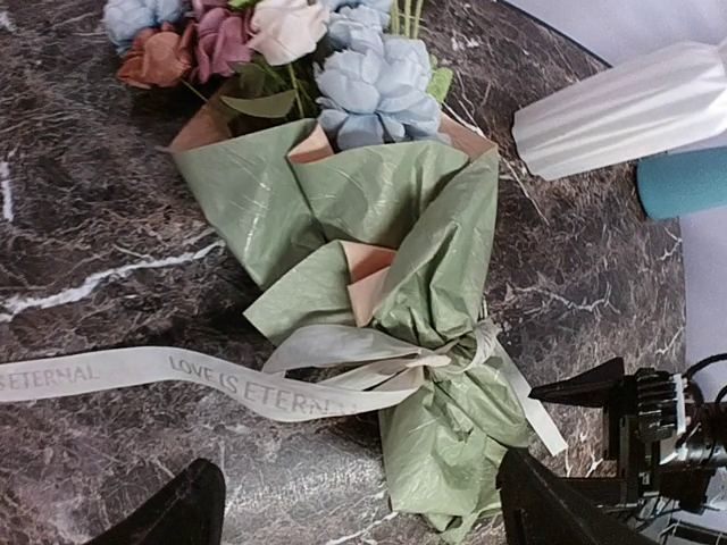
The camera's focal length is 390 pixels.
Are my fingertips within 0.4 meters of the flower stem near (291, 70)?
yes
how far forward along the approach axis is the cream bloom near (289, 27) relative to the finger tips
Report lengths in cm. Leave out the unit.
14.5
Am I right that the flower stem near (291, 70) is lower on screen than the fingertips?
no
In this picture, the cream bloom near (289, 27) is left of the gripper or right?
left
